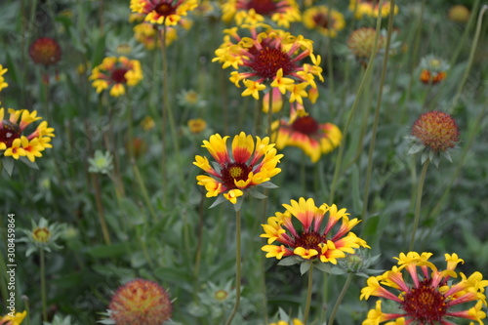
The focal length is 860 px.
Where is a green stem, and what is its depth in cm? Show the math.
Pixel: (418, 204)
Opposite edges: (410, 251), (426, 160)
Size in the image = sqrt((426 - 410)^2 + (251 - 160)^2) = 92 px
True size: about 5.3 cm
Distance = focal length * true size / size in the image = 860 * 5.3 / 92 = 49.5 cm
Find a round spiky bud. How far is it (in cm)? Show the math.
Pixel: (141, 304)
Opposite edges: (108, 305), (170, 303)
Size in the image = sqrt((170 - 108)^2 + (305 - 303)^2) = 62 px
True size: about 3.5 cm
Distance = focal length * true size / size in the image = 860 * 3.5 / 62 = 48.5 cm
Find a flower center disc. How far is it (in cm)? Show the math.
Pixel: (425, 304)
Opposite edges: (408, 292), (442, 317)
Size in the image = sqrt((442 - 408)^2 + (317 - 292)^2) = 42 px
True size: about 2.1 cm
Distance = focal length * true size / size in the image = 860 * 2.1 / 42 = 43.0 cm
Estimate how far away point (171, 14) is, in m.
0.541
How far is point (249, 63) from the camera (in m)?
0.500
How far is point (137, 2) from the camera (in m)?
0.546
